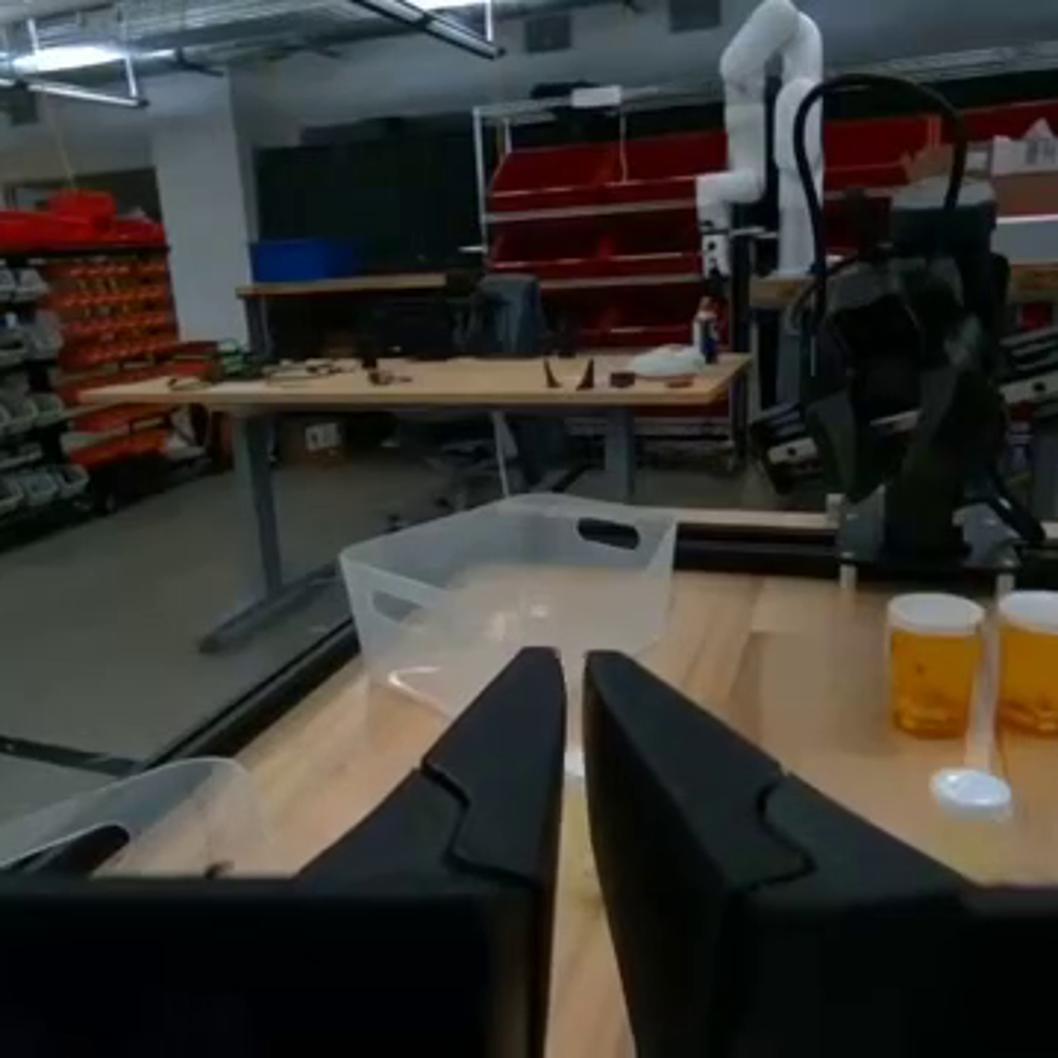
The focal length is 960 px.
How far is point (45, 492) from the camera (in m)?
4.483
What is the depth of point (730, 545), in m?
0.800
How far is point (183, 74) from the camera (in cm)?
566.4
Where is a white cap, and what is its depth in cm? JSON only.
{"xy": [974, 794], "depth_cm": 44.7}
